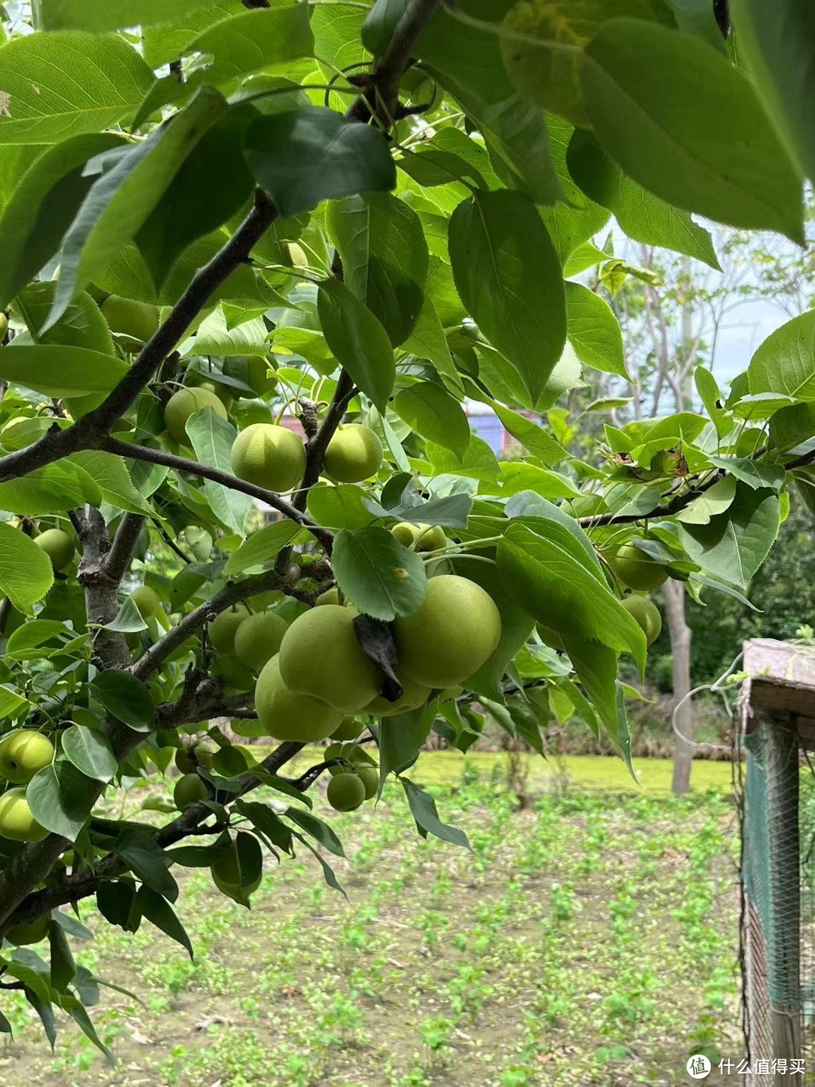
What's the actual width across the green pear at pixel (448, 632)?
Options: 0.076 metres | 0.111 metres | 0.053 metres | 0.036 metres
0.053 metres
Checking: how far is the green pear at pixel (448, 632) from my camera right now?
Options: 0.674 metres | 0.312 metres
0.674 metres
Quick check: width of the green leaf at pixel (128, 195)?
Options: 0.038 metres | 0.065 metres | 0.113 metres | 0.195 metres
0.065 metres
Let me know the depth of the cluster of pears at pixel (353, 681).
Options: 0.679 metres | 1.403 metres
0.679 metres
